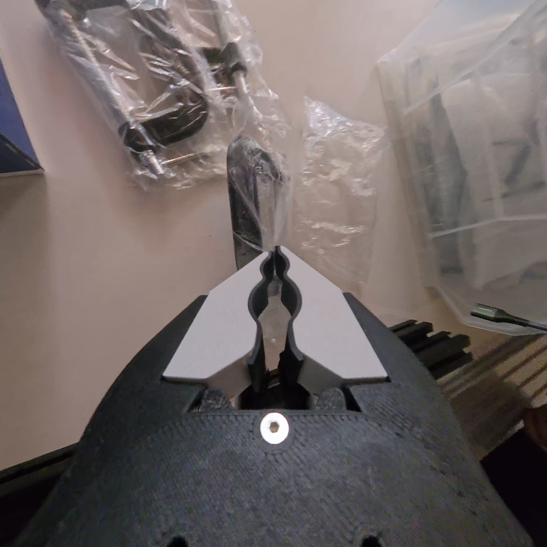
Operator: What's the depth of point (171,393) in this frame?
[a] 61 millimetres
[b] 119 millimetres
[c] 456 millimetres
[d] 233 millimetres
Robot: [a] 61 millimetres
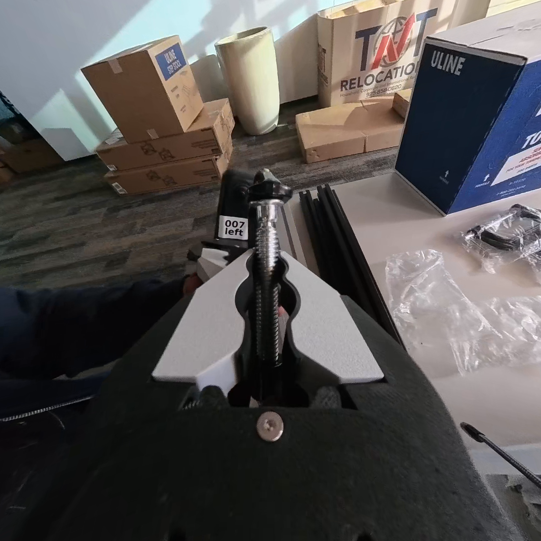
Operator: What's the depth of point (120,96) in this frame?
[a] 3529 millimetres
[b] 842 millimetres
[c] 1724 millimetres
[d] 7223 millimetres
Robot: [c] 1724 millimetres
